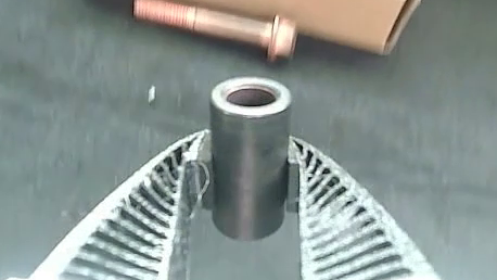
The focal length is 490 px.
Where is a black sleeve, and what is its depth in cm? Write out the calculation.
Location: (251, 157)
Opposite edges: (250, 77), (250, 240)
Apparent span = 240 - 77 = 163 px
Physical span ≈ 4.0 cm
Distance from the camera = focal length × physical span / apparent span = 490 × 4.0 / 163 = 12.0 cm
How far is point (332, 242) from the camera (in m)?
0.093
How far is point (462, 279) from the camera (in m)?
0.177
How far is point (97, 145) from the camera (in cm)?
19.8
